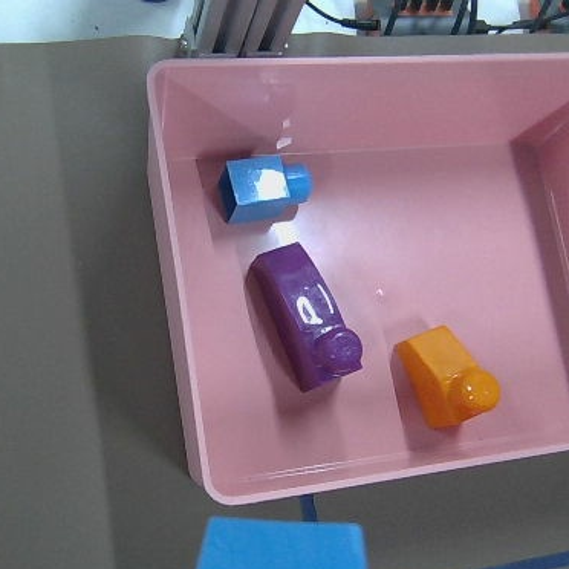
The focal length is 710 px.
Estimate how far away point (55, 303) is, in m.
0.455
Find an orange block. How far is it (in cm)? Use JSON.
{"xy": [456, 390], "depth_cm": 45.0}
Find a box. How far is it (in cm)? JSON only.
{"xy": [493, 202], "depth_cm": 53.2}
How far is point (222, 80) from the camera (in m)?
0.408
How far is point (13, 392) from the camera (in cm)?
44.0
